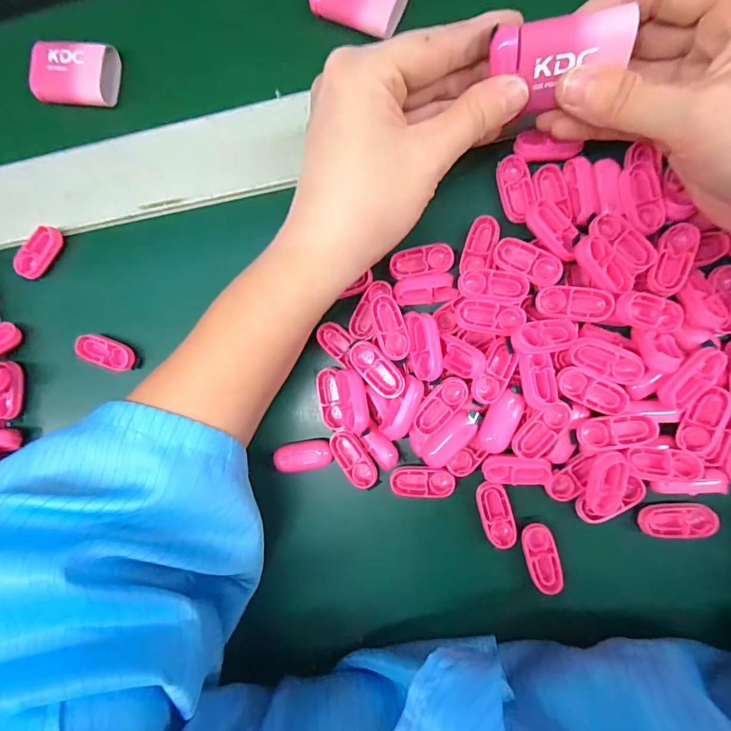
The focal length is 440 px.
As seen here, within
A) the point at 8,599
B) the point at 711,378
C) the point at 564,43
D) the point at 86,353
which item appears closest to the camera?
the point at 8,599

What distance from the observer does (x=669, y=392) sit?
20.6cm

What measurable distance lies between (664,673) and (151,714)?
200 millimetres

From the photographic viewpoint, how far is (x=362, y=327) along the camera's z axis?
24.0 cm

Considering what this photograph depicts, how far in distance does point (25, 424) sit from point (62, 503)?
5.58 inches

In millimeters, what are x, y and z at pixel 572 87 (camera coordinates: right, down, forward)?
(83, -111, 175)

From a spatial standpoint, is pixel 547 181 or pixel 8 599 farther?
pixel 547 181

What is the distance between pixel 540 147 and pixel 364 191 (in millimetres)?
111

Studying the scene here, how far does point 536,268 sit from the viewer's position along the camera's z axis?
21.8cm

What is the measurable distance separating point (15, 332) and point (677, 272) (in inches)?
14.49

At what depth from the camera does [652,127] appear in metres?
0.166

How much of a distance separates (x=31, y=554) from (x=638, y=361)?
26.1 centimetres

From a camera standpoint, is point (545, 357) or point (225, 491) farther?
point (545, 357)

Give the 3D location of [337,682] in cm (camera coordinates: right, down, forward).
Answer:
(-1.4, 16.0, 22.2)

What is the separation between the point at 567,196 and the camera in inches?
8.81

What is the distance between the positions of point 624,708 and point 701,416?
0.132 meters

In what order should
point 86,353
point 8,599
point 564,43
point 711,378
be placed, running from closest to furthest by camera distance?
point 8,599 < point 564,43 < point 711,378 < point 86,353

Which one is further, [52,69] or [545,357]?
[52,69]

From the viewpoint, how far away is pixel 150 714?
16.2cm

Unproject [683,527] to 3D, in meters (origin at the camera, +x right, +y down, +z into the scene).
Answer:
(0.158, 0.081, 0.218)

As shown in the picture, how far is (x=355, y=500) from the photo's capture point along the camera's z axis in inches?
11.08

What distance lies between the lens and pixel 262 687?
0.214 m

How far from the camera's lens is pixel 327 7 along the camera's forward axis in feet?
0.810
